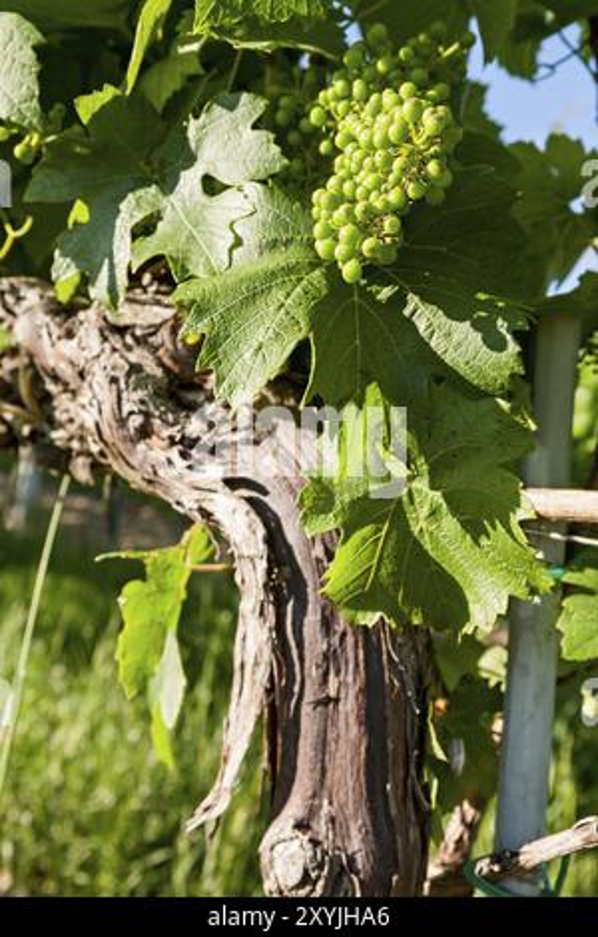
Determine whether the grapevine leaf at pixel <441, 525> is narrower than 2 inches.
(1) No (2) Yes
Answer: (1)
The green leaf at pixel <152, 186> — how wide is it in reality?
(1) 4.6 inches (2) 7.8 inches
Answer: (1)
